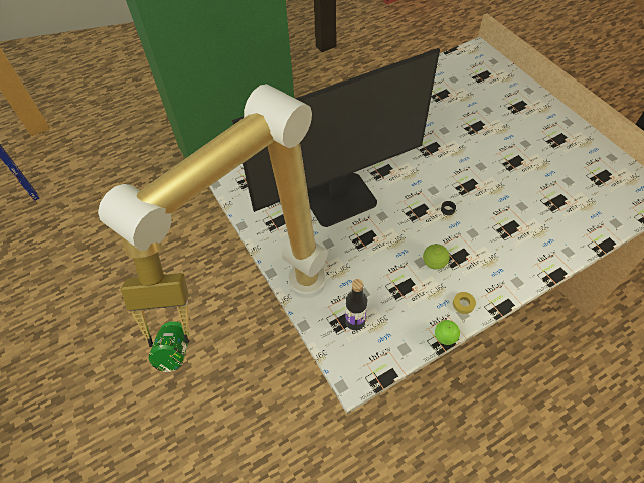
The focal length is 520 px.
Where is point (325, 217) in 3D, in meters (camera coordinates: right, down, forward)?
(0.012, -0.080, 1.760)

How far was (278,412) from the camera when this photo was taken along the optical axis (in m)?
2.299

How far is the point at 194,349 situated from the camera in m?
2.471

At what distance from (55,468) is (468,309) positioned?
1.844 m

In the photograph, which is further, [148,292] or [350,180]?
[350,180]

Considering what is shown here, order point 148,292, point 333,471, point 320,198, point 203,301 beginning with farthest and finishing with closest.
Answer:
point 203,301
point 333,471
point 320,198
point 148,292

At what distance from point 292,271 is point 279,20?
5.127ft

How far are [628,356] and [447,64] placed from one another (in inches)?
61.54

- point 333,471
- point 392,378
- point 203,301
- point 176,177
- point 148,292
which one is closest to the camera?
point 176,177

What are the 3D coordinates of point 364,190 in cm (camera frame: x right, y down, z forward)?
(14.9, -17.8, 182.1)

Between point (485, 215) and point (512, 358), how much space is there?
96.0 centimetres

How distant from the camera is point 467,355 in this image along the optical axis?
2.420 meters

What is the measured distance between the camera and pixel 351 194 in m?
1.812

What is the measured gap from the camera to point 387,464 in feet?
7.114

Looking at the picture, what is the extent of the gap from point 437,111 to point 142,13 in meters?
1.319

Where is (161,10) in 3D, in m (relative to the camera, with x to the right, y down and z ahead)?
(-0.697, -1.003, 2.263)

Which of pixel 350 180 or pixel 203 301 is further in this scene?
pixel 203 301

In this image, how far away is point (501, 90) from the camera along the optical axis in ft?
6.903

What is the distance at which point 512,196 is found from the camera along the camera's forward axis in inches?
70.94

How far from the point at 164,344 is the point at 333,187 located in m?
0.857

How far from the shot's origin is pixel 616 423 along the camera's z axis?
223.7 centimetres

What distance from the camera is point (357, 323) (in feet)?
4.920

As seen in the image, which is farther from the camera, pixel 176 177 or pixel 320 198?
pixel 320 198
